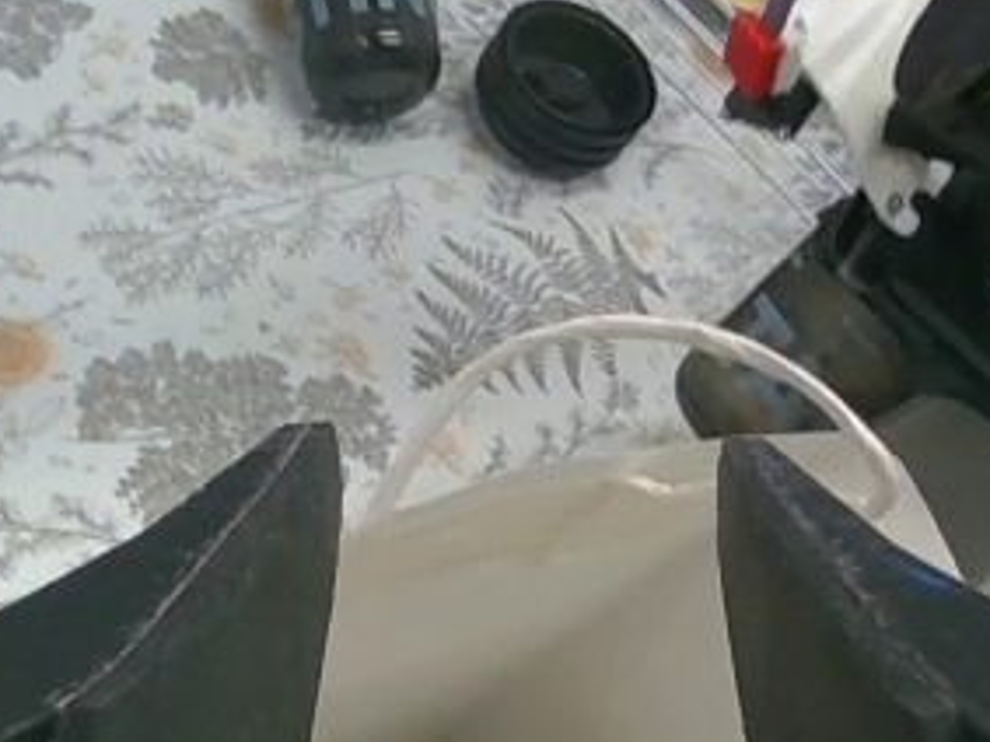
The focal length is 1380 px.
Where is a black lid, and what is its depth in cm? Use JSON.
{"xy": [568, 85], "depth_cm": 71.5}
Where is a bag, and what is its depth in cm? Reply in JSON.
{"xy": [613, 715], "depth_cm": 41.9}
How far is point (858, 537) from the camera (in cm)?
11.0
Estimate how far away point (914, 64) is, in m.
0.331
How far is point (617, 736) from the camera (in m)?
0.423
